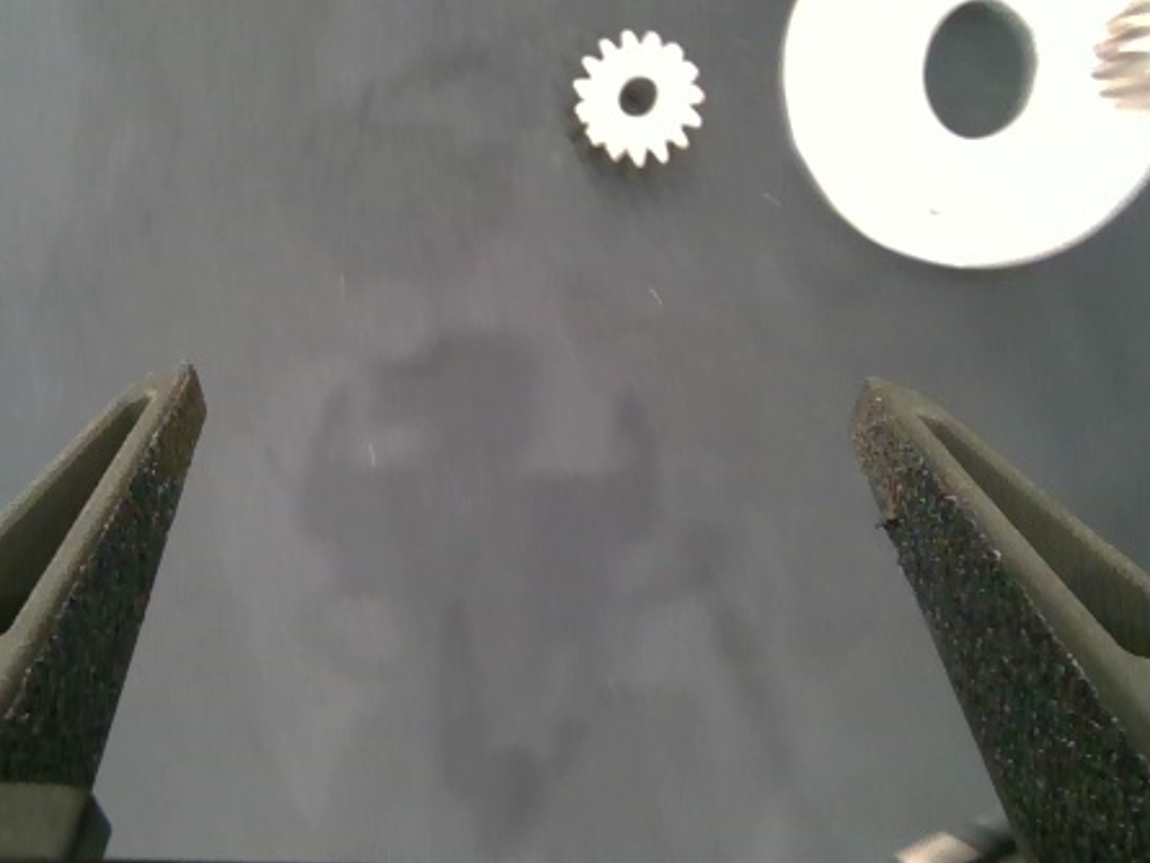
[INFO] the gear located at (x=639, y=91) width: 4 cm
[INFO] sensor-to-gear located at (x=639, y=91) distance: 30 cm
